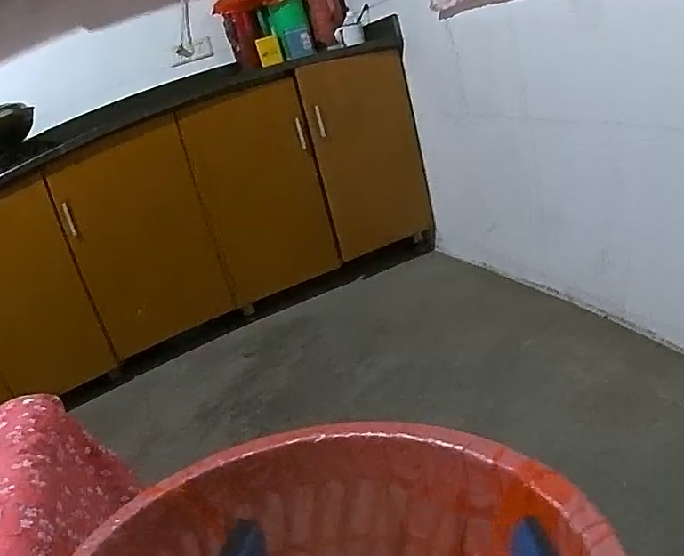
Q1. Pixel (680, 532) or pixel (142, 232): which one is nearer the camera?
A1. Pixel (680, 532), by the look of it.

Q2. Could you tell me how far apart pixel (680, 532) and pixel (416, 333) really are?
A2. It's about 0.90 m.

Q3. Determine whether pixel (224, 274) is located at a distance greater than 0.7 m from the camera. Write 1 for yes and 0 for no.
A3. 1

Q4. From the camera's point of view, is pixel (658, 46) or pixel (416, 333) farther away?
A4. It's pixel (416, 333).

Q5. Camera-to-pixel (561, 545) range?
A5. The depth is 0.20 m.

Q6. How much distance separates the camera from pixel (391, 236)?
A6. Close to 1.89 m.

